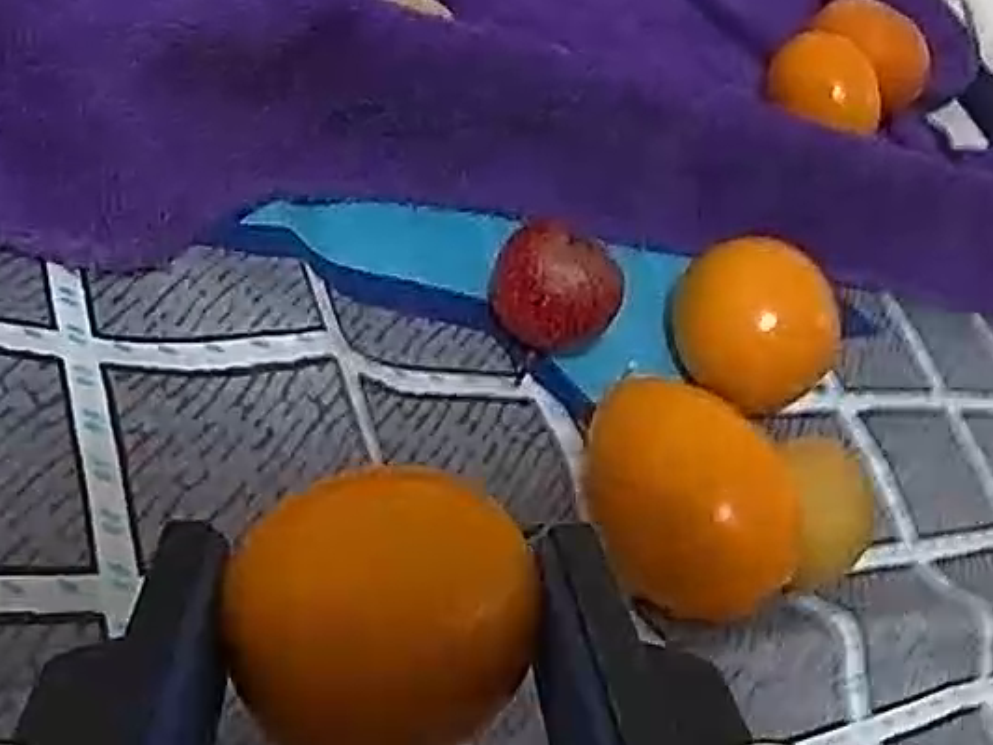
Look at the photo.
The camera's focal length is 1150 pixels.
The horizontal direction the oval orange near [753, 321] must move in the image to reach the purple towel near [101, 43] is left.
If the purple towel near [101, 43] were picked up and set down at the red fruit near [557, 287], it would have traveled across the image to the right.
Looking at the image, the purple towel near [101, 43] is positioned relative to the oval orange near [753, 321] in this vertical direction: up.
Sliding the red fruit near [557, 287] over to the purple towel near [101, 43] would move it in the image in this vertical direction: up.
